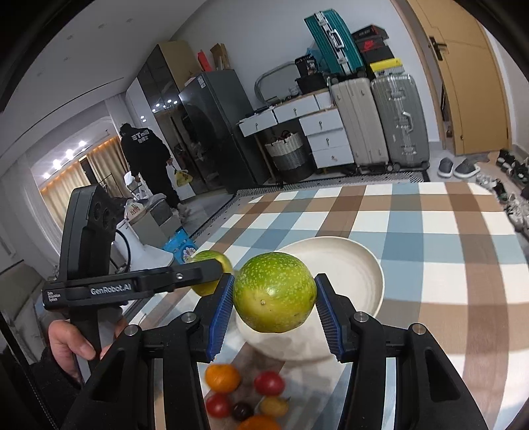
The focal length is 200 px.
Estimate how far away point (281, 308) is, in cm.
9.0
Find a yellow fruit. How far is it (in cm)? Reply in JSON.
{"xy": [270, 404], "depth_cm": 14.0}
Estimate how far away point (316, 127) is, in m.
1.507
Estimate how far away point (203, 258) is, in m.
0.179
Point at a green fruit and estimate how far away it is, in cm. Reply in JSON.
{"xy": [274, 288], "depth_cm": 9.3}
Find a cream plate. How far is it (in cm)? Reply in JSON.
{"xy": [353, 271], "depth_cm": 26.2}
